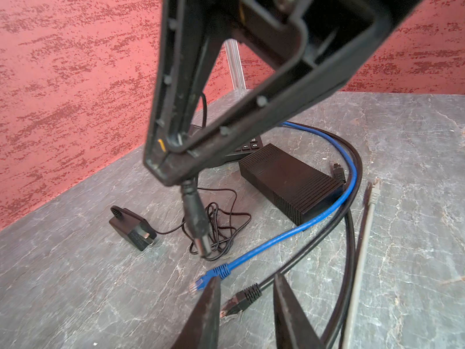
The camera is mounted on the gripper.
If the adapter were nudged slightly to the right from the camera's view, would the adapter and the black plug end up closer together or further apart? closer together
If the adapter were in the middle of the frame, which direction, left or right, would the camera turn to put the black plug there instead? right
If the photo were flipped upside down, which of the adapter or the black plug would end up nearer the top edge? the black plug
